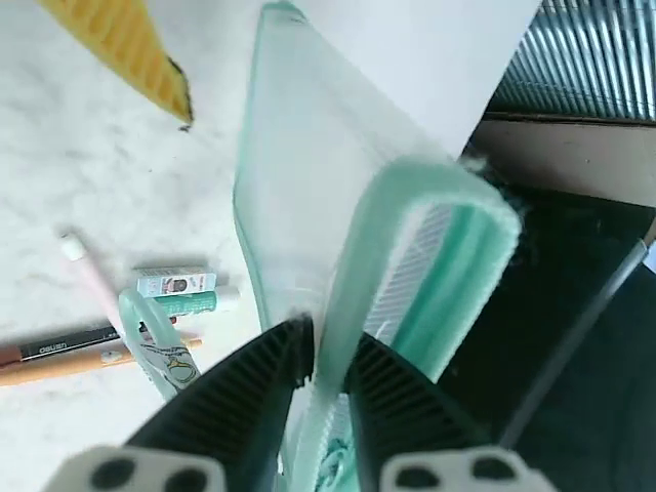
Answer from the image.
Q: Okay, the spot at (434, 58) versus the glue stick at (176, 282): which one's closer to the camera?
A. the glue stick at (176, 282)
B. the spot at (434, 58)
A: A
